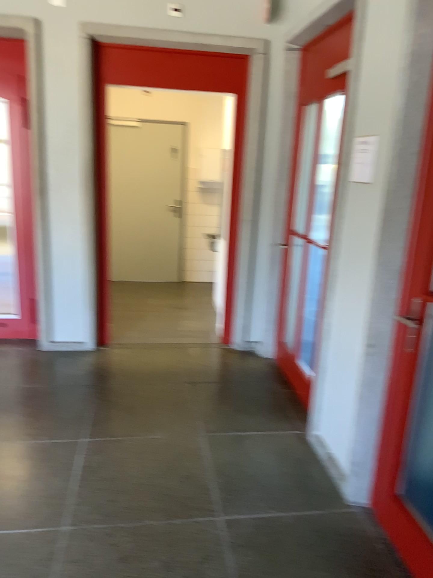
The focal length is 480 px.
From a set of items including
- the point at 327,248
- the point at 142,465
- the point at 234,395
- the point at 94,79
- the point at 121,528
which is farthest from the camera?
the point at 94,79

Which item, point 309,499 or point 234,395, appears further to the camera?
point 234,395

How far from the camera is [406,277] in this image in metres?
1.91

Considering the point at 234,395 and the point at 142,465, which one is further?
the point at 234,395

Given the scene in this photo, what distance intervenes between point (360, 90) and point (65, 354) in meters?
2.89

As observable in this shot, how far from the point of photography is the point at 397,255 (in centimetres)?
195

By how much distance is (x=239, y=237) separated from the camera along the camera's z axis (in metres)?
4.03

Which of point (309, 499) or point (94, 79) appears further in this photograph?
point (94, 79)

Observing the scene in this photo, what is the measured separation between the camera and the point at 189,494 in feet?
7.54

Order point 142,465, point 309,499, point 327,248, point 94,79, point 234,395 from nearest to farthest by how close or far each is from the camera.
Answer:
point 309,499 < point 142,465 < point 327,248 < point 234,395 < point 94,79

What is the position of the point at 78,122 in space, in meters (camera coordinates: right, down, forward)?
(-1.02, -1.20, 3.57)

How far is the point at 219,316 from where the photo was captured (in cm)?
461

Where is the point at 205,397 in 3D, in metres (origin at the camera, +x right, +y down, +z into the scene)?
(-0.07, 0.78, 3.27)

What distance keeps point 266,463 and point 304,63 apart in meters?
2.64

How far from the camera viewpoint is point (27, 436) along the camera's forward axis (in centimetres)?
271

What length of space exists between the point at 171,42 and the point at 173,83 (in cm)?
28

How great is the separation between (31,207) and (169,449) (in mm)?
2320

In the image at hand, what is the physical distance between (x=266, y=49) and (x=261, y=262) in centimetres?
163

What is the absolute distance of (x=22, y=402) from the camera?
3084mm

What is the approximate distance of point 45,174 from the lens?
3.66 meters

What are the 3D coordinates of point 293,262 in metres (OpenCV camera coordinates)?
(0.58, -0.15, 3.56)

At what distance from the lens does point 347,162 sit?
2.45 meters

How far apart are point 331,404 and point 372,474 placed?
1.56 ft
